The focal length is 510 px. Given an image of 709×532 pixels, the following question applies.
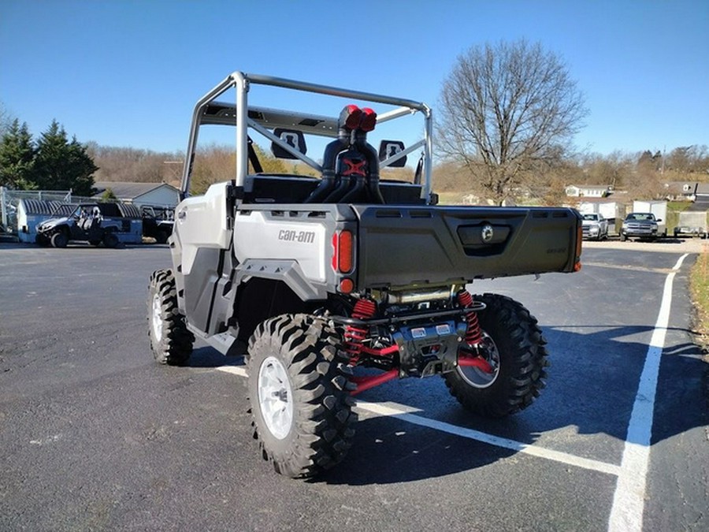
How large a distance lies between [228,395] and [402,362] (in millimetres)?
2062

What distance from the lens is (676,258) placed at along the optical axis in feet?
70.2

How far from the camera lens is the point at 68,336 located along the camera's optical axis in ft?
22.0

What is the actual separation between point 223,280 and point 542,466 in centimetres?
273

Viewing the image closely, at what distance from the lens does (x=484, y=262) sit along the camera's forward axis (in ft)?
11.1

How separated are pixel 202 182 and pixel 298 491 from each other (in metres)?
3.10

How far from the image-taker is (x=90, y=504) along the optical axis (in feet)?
9.70

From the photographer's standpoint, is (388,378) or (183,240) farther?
(183,240)

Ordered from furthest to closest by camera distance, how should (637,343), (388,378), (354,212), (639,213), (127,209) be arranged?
(639,213) → (127,209) → (637,343) → (388,378) → (354,212)

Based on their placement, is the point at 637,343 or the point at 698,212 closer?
the point at 637,343

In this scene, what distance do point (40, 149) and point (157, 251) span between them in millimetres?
27633

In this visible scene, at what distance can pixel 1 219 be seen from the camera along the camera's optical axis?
25594 mm

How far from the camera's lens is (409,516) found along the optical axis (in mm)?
2885

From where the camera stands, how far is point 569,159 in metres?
42.8

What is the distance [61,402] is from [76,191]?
1688 inches

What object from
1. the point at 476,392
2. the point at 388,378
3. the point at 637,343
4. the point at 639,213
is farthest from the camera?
the point at 639,213

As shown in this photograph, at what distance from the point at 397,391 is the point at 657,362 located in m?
3.28

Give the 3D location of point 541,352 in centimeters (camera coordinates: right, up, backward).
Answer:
(150, -70, -412)

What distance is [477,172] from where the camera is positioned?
43.6 meters

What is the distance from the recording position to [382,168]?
193 inches

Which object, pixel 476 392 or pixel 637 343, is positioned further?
pixel 637 343

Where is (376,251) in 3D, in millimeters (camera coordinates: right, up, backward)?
(128, 85, -2936)

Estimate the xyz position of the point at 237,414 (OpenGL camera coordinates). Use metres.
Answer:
(-0.98, -1.25, -4.33)
